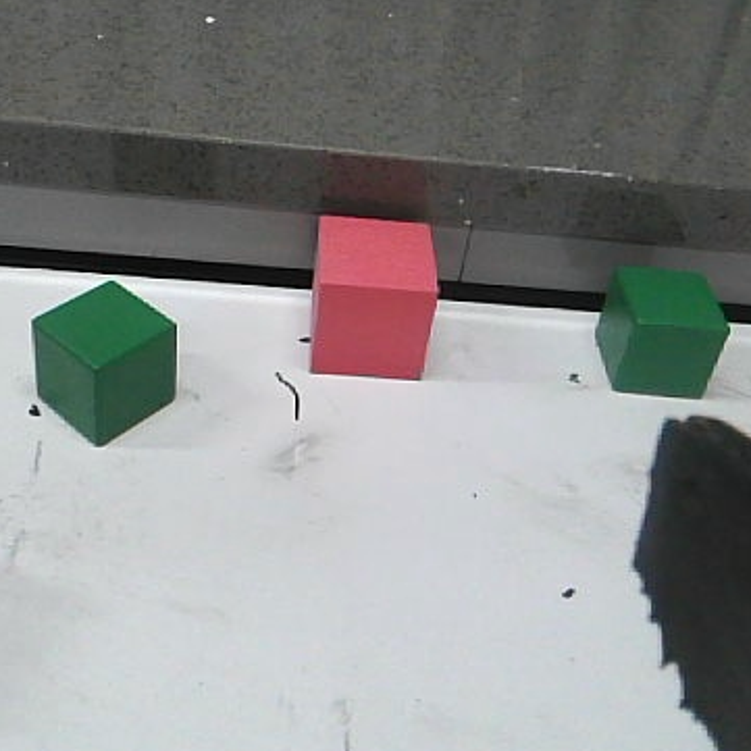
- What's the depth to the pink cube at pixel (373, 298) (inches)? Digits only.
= 19.7
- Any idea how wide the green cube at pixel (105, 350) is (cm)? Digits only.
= 7.4
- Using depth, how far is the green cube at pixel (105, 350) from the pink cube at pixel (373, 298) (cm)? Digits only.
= 13.1
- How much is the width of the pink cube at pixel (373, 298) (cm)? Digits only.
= 6.0
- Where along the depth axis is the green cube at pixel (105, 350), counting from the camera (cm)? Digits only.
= 45.8
